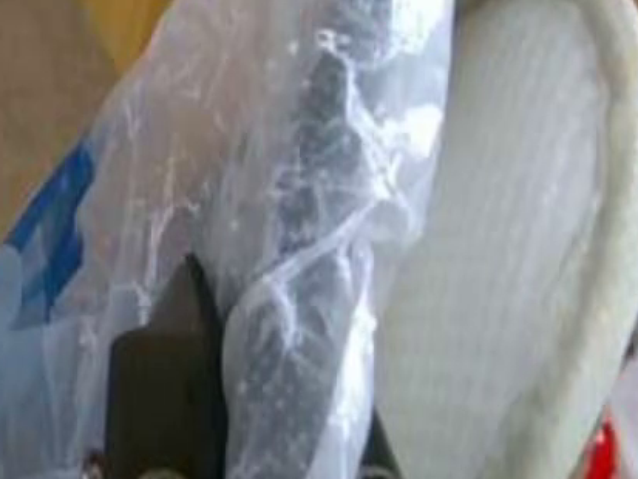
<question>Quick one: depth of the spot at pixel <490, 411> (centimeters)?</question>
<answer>14.9 cm.</answer>
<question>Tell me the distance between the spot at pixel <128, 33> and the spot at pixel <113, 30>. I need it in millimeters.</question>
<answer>28 mm.</answer>
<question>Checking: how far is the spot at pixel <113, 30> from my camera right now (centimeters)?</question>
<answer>72.1 cm.</answer>
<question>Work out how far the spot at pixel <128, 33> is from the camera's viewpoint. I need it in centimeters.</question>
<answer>70.4 cm.</answer>
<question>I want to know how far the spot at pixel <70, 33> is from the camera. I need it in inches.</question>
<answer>27.8 in.</answer>
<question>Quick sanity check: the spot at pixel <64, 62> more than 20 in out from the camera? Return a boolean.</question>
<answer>True</answer>
